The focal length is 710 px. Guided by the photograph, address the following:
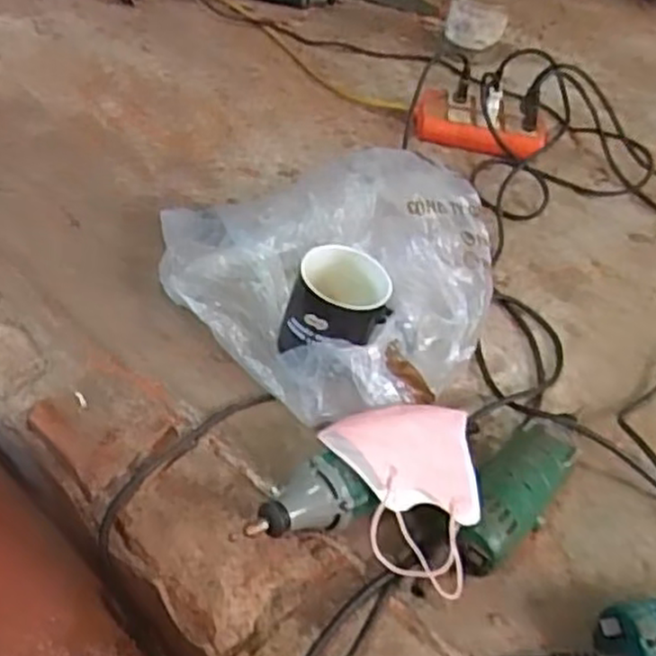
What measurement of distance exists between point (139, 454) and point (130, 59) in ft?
2.533

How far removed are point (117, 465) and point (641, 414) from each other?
49.6 cm

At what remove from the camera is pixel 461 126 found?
1.044 m

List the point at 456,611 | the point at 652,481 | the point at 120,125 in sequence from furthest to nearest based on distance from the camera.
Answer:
the point at 120,125 → the point at 652,481 → the point at 456,611

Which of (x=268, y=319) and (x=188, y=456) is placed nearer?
(x=188, y=456)

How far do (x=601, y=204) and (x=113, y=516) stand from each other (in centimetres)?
78.2

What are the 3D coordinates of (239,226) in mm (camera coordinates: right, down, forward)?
(-95, -107, 737)

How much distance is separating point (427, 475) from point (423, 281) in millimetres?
176

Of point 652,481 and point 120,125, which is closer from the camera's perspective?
point 652,481

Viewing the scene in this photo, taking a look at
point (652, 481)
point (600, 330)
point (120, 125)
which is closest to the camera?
point (652, 481)

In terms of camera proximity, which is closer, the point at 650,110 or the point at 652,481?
the point at 652,481

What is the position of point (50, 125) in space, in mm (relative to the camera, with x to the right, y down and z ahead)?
(-375, -274, 903)

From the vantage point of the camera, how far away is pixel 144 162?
88.0 cm

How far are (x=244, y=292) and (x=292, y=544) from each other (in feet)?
0.896

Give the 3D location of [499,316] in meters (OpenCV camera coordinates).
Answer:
(0.175, -0.013, 0.798)

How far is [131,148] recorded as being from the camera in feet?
2.966

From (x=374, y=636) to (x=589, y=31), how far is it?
137.9 cm

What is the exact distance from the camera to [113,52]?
3.621ft

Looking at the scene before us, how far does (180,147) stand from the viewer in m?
0.923

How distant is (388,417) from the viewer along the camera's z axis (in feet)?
1.827

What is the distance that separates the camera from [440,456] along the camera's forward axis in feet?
1.783

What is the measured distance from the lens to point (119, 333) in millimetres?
629

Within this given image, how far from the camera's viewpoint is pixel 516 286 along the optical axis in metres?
0.844
